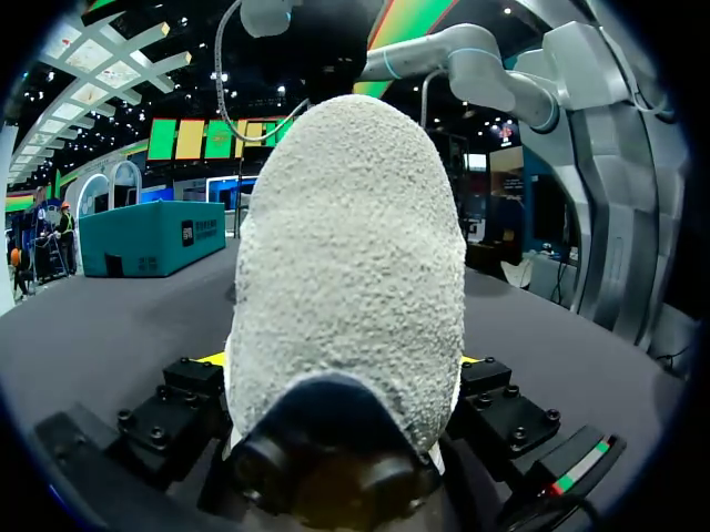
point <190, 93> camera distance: 340.0 centimeters.
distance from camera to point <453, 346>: 5.5 centimeters.
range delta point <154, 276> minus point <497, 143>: -295.4 centimeters.
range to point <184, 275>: 35.5 centimeters.
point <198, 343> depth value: 16.3 centimeters.
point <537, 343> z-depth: 16.0 centimeters.
